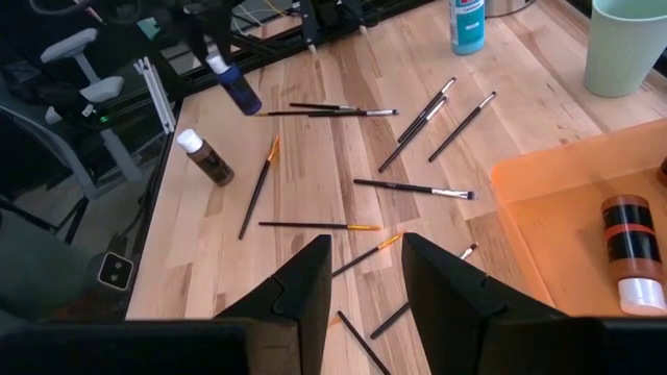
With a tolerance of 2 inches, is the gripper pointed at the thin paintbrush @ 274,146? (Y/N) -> N.
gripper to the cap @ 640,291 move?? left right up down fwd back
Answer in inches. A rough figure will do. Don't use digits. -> Right by nine inches, then down by four inches, then forward by five inches.
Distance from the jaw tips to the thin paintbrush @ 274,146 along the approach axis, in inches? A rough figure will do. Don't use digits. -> Seventeen inches.
